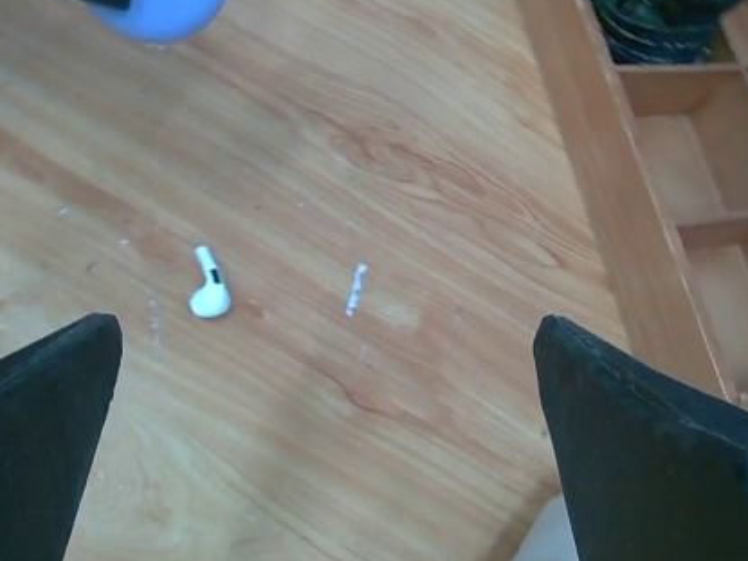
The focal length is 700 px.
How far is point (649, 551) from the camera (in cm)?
9.4
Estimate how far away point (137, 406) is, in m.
0.280
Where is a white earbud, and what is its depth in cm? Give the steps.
Position in the image: (211, 287)
Opposite edges: (209, 249), (209, 318)
Size in pixels = 318 − 249 = 69 px
True size ≈ 3.0 cm
Distance from the camera = focal length × true size / size in pixels = 700 × 3.0 / 69 = 30.4 cm
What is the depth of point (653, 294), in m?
0.330
